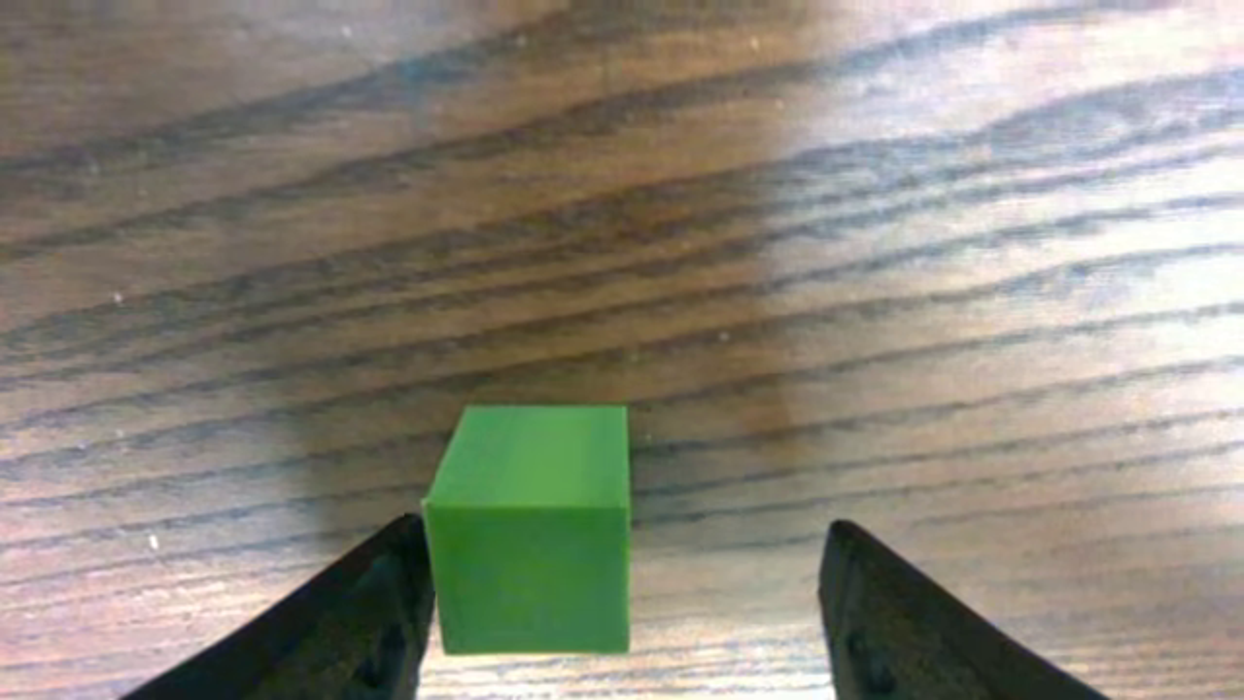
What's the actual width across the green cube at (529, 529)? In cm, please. 2.5 cm
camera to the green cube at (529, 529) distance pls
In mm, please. 78 mm
